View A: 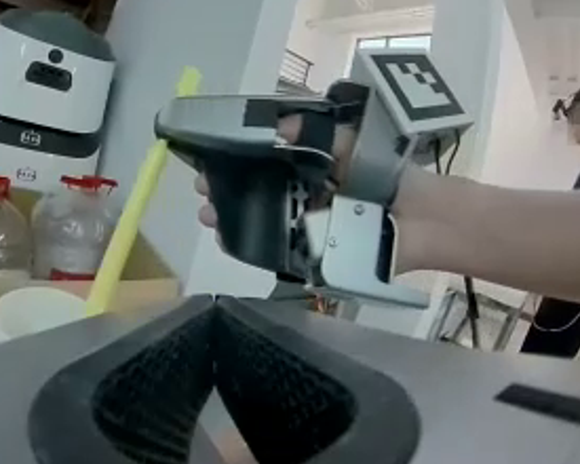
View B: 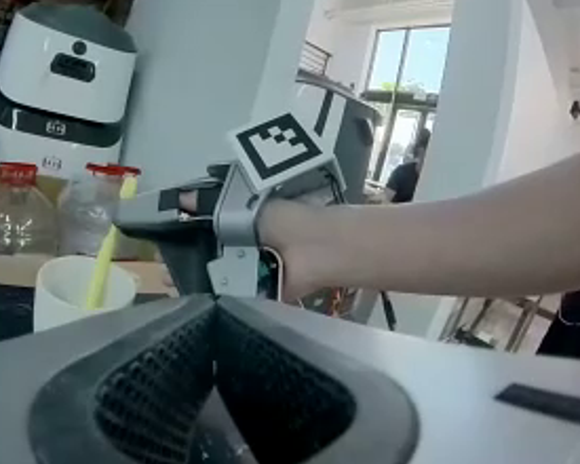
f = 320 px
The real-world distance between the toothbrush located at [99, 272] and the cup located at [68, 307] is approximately 1.8 inches.
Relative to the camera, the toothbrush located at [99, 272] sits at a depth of 9.6 inches.
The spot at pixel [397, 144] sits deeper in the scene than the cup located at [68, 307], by 230.1 inches.
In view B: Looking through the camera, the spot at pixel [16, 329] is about 9.0 inches away.
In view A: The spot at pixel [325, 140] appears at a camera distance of 7.0 inches.
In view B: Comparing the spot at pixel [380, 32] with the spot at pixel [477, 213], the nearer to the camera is the spot at pixel [477, 213].
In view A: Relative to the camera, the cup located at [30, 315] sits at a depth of 8.0 inches.
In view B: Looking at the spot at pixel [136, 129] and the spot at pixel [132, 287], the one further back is the spot at pixel [136, 129].
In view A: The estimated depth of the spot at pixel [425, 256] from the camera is 7.9 inches.
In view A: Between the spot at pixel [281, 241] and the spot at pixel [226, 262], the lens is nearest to the spot at pixel [281, 241].
